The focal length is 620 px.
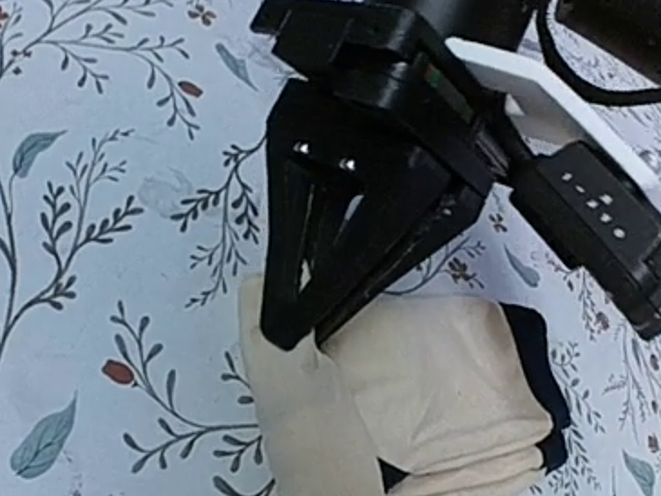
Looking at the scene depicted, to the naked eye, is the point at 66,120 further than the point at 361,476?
Yes

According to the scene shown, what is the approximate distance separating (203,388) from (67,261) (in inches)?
2.49

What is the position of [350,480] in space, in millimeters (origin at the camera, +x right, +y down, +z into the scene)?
(7, 70, 176)

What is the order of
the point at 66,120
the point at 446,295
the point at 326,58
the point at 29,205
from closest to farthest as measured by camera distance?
the point at 326,58 < the point at 29,205 < the point at 66,120 < the point at 446,295

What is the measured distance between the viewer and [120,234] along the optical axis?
0.21 metres

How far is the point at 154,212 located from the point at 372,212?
0.289 feet

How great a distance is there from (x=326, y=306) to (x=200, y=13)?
0.18 m

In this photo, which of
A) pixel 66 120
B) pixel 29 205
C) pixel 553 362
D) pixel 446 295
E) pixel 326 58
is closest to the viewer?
pixel 326 58

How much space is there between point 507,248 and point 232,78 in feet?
0.54

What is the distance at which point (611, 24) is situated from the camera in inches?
7.84

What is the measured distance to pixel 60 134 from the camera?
0.713 ft

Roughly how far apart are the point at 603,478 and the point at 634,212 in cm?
19.5

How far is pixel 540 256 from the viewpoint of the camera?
327 mm

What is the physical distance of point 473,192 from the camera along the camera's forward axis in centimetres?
19.5

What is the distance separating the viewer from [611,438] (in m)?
0.29

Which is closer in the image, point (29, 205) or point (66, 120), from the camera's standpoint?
point (29, 205)

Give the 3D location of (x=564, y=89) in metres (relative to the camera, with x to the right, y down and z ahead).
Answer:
(0.062, -0.042, 0.152)

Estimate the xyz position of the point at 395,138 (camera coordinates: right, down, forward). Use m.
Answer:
(0.019, -0.031, 0.174)

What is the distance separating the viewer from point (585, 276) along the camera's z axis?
34.2 cm

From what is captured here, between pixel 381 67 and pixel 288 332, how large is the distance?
9.0 cm

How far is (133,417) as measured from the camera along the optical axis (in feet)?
0.60

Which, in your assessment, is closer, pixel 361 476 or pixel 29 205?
pixel 361 476

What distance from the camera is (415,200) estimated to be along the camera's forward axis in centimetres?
17.8
